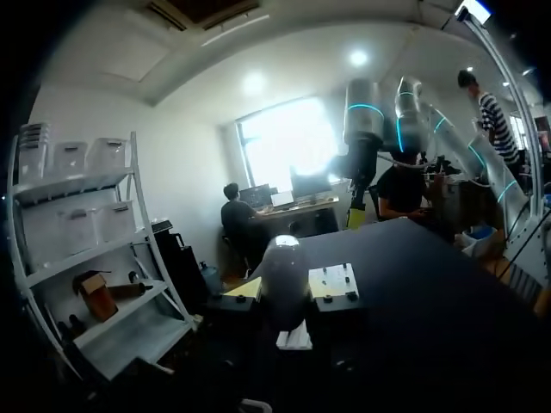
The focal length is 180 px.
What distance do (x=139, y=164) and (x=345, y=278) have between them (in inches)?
81.93

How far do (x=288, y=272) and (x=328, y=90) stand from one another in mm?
3311

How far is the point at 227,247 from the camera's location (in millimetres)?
2749

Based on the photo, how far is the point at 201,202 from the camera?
2.367 meters

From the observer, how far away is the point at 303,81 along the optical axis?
2202 mm

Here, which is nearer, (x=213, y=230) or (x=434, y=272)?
(x=434, y=272)

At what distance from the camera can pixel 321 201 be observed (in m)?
2.272

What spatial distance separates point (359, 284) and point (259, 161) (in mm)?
3004

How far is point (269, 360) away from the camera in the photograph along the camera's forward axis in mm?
222

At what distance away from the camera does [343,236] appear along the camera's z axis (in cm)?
77.6

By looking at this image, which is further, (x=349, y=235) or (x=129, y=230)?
(x=129, y=230)

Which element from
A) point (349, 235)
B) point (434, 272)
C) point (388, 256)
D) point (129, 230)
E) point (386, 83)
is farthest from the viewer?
point (386, 83)

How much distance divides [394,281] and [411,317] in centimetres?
12.8

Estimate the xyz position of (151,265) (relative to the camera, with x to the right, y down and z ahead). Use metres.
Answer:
(-1.295, 0.537, 1.365)

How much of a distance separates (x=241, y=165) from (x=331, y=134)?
167.9 centimetres

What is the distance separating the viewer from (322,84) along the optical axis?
235.5 centimetres

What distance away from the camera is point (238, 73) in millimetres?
1718

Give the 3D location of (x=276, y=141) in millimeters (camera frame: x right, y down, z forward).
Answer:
(-119, -1190, 2970)

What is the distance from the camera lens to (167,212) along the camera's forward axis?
176.8 cm

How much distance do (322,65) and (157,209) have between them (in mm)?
2750

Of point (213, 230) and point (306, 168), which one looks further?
point (306, 168)

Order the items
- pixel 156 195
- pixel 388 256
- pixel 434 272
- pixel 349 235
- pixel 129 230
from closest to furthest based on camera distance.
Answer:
pixel 434 272, pixel 388 256, pixel 349 235, pixel 129 230, pixel 156 195

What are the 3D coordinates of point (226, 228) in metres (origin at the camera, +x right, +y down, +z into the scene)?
(-0.721, 0.228, 2.218)
